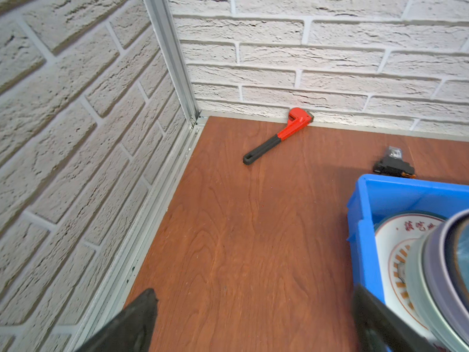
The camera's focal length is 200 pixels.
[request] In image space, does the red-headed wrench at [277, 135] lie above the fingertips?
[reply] yes
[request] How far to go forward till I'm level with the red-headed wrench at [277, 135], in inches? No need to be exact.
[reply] 17 inches
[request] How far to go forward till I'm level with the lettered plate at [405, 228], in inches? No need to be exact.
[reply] 8 inches
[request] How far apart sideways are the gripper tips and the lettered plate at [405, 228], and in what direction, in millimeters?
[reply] 251 millimeters right
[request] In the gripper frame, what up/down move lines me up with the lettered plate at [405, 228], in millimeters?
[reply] 119 millimeters down
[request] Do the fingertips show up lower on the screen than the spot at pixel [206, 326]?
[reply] no
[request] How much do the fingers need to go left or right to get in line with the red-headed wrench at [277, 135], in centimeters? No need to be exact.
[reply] 6 centimeters right
